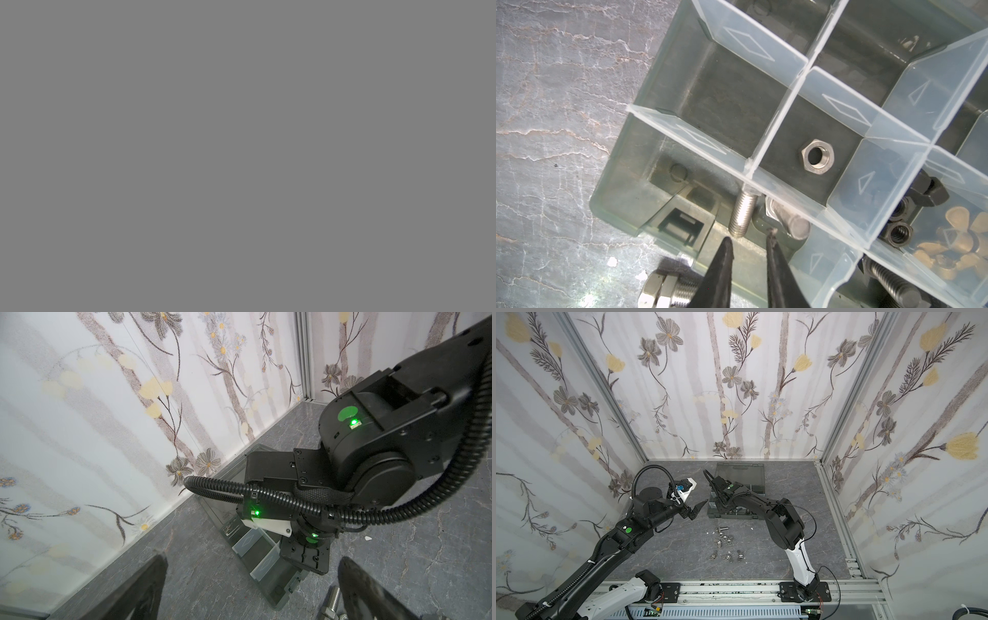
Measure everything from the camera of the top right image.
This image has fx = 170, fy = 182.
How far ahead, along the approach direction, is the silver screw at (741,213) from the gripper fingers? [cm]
Approximately 3.5 centimetres.
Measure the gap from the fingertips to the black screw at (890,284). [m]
Around 0.112 metres to the black screw at (890,284).
